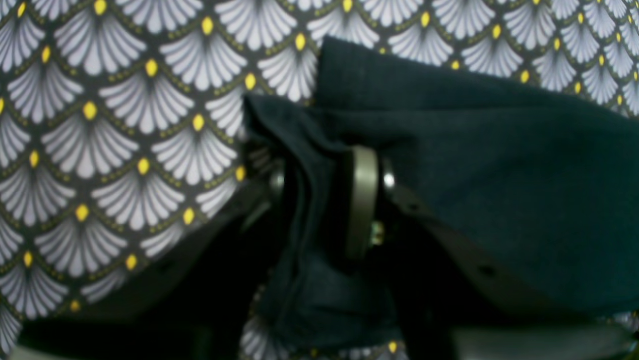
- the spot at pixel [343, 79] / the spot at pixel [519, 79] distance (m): 0.096
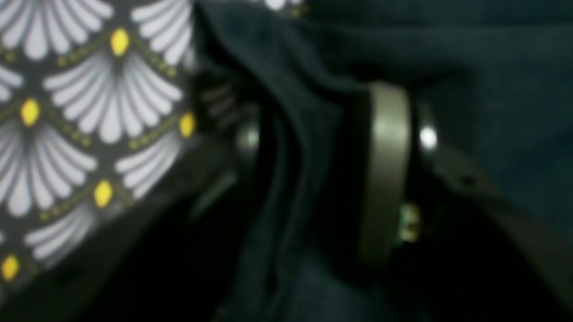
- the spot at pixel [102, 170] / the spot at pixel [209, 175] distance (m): 0.045
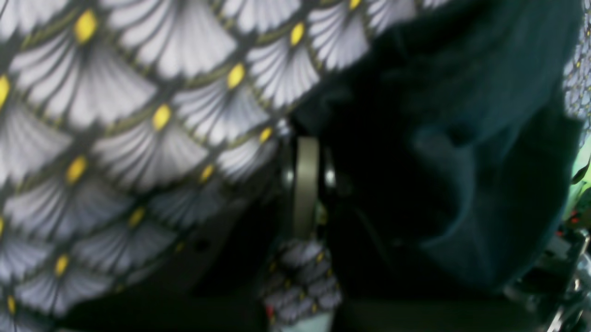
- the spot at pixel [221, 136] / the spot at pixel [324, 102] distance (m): 0.041
